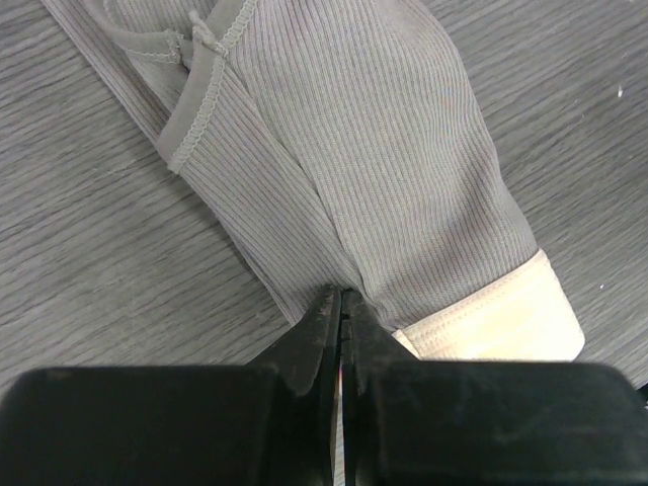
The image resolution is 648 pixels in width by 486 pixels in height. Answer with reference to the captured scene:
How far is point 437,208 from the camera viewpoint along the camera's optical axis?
5.44 inches

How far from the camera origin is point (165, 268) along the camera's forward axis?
14.1cm

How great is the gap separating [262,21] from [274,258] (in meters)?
0.07

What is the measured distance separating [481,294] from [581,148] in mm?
76

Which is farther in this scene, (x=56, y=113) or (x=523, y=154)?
(x=523, y=154)

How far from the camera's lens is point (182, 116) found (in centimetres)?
12.0

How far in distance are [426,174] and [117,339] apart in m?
0.11

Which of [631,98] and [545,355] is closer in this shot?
[545,355]

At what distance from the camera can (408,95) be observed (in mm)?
127

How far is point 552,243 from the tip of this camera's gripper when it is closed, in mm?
89

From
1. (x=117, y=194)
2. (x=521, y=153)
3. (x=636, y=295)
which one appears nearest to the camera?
(x=117, y=194)

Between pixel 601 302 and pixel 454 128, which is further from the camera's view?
pixel 601 302

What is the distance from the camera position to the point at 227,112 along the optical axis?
0.392 ft

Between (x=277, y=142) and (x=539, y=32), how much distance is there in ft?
0.34

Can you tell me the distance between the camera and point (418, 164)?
0.13m

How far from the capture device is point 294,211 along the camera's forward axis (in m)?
0.13

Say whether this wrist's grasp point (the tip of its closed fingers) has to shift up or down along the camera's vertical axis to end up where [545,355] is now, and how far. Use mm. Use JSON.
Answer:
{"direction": "down", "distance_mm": 18}

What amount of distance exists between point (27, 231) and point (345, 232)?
93 millimetres

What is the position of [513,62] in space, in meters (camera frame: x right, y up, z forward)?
(0.068, 0.064, 0.152)

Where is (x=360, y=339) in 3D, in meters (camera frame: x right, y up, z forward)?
(0.008, -0.021, 0.095)

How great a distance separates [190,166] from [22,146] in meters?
0.05

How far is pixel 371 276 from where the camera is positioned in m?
0.14

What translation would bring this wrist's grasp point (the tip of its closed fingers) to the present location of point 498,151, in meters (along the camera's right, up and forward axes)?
(0.059, 0.052, 0.007)

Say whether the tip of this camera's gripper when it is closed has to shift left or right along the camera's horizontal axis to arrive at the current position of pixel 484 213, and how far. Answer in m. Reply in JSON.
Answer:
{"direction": "right", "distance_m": 0.047}

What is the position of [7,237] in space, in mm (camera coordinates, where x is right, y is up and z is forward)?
(-92, 2, 130)

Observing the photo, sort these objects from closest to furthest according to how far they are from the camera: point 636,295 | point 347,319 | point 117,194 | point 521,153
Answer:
point 347,319, point 117,194, point 521,153, point 636,295

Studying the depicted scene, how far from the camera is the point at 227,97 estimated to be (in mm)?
118
